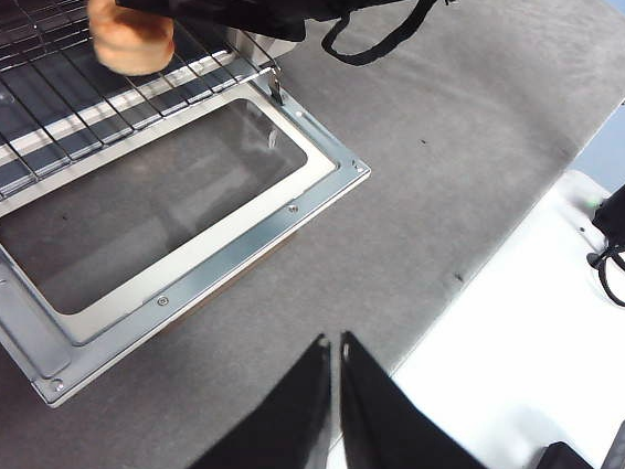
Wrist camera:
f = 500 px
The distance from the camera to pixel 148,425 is 34 cm.
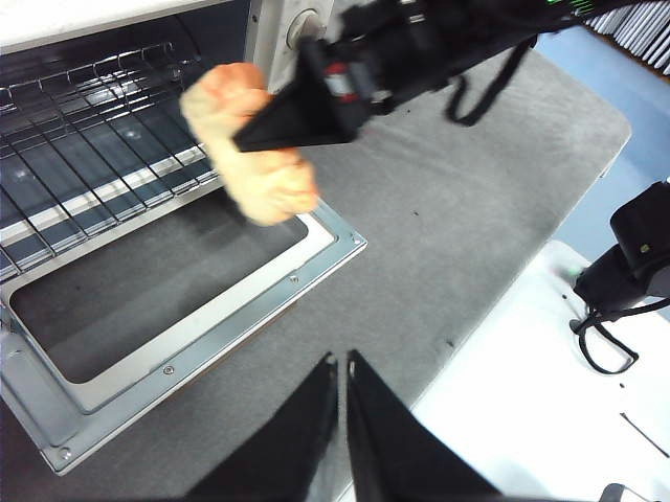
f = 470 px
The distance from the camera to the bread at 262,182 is 30 cm.
